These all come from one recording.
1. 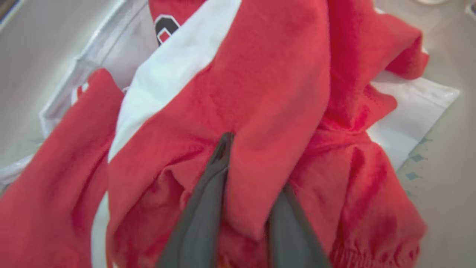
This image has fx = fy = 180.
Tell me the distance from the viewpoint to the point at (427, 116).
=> 11.6 cm
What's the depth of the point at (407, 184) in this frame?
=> 11.5 cm
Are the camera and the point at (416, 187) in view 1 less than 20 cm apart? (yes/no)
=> yes
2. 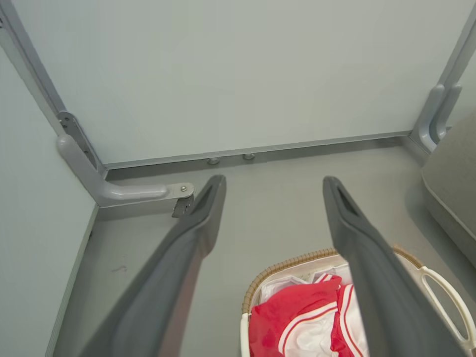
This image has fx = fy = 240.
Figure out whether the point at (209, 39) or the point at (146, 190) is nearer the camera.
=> the point at (209, 39)
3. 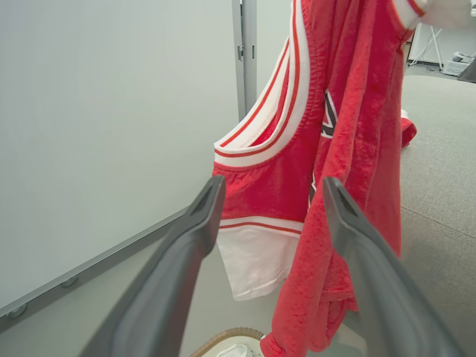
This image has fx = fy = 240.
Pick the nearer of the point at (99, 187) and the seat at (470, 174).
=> the seat at (470, 174)
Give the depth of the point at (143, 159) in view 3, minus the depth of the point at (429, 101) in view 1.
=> 49.9 cm
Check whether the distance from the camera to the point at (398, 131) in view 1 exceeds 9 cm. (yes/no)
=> yes
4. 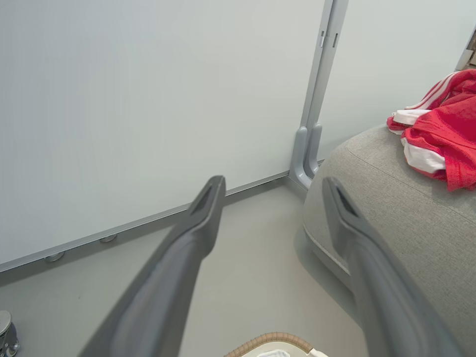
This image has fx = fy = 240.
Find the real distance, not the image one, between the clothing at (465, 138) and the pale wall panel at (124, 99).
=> 57.5 cm
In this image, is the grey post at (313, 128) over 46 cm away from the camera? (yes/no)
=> yes
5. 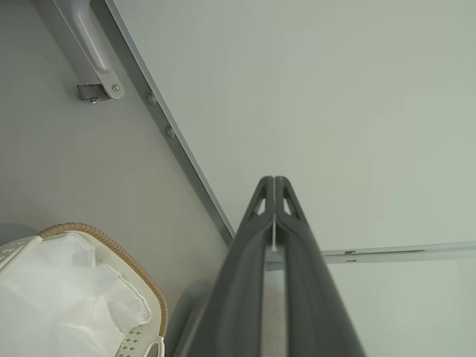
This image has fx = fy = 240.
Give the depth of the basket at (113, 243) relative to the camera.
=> 41.3 cm
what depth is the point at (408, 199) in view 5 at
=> 64.2 cm
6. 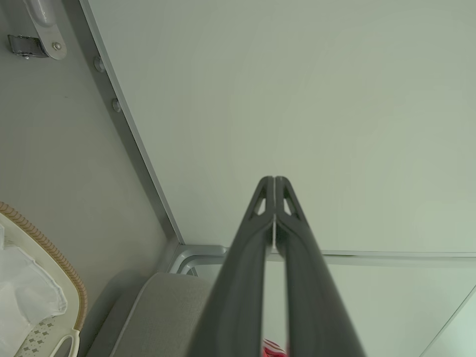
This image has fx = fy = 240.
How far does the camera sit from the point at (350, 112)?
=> 53.8 cm
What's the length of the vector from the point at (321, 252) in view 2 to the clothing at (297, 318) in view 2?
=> 10.5 cm
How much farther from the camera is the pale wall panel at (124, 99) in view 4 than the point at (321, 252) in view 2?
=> 7.2 cm
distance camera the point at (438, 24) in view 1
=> 9.6 cm
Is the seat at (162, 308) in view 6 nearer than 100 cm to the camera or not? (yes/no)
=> yes
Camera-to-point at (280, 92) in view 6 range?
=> 55.0 cm
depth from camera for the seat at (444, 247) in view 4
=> 30.5 cm
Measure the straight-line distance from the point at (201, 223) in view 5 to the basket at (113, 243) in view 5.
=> 49.4 cm
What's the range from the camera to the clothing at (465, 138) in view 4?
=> 32.2 cm
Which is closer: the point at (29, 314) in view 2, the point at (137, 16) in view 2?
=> the point at (29, 314) in view 2
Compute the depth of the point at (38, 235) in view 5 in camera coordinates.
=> 31.9 cm
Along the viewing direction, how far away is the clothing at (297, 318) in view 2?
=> 36.4 cm
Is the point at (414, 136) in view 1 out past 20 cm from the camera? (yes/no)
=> no
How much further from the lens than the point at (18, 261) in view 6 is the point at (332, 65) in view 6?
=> 9.6 cm
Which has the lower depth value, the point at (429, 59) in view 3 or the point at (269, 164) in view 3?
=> the point at (269, 164) in view 3
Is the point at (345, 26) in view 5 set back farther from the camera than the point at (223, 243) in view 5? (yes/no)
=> no
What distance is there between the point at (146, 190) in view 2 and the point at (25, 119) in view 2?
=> 25.9 cm
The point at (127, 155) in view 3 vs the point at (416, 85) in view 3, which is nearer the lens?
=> the point at (127, 155) in view 3
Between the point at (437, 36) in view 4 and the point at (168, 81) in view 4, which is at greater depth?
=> the point at (437, 36) in view 4
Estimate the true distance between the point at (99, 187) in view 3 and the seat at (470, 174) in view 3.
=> 72.8 cm
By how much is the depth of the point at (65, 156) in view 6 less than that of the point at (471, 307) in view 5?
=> 27.1 cm
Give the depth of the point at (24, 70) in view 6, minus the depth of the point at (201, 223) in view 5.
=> -41.0 cm
